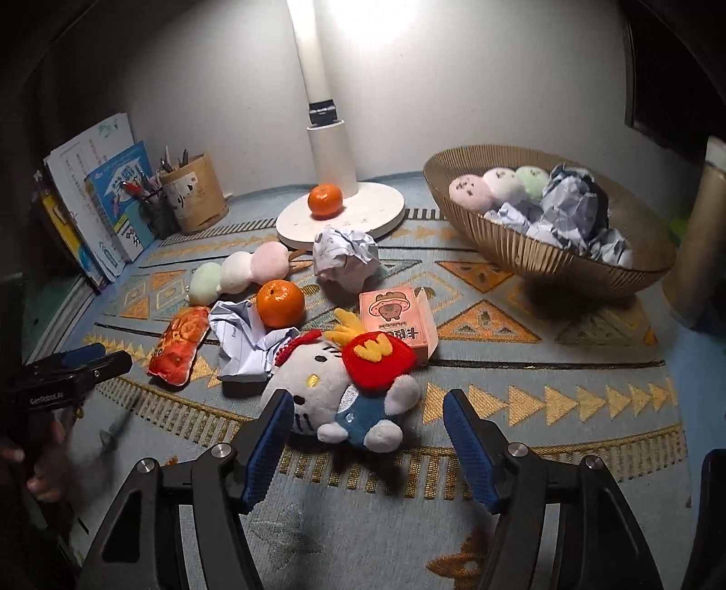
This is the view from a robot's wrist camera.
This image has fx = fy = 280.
Pixel x=380, y=341 is how far from the camera?

15.0 cm.

Between pixel x=283, y=127 and pixel x=380, y=341, what's the distance?

37.5 cm.

In this picture, how far from the camera is pixel x=283, y=127?

33.1 cm.

What's the depth of pixel x=583, y=370 in this frame?

15.3 cm.

